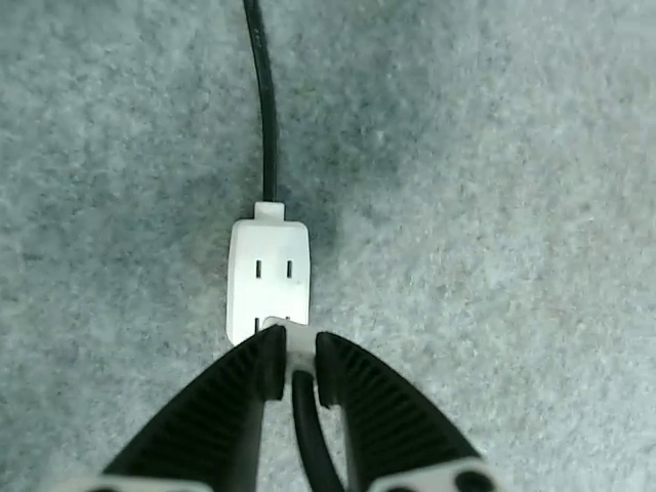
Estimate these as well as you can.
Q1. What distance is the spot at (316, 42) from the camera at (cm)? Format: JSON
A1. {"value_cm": 18.5}

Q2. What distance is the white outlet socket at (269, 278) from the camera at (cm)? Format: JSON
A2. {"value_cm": 17.5}

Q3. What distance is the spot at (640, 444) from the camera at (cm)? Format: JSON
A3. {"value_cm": 31.8}

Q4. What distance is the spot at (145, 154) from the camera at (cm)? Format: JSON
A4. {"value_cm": 16.8}

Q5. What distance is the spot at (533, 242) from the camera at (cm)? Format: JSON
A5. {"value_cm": 25.0}

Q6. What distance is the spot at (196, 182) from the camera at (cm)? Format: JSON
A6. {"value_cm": 17.6}

